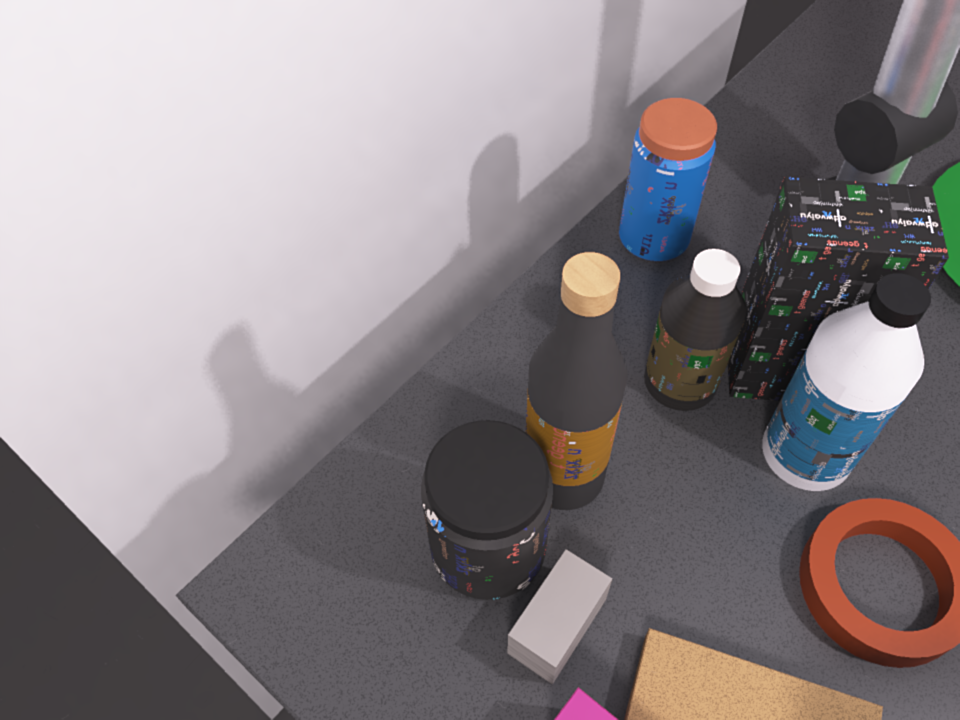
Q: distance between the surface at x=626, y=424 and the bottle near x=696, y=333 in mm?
~106 millimeters
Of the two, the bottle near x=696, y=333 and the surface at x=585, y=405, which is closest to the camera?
the surface at x=585, y=405
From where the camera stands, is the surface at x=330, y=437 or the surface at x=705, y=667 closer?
the surface at x=705, y=667
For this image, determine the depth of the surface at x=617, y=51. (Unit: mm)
~993 millimeters
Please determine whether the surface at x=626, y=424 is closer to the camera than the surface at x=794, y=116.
yes
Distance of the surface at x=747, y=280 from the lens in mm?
~662 millimeters
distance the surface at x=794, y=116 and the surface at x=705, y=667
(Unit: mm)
~553 millimeters
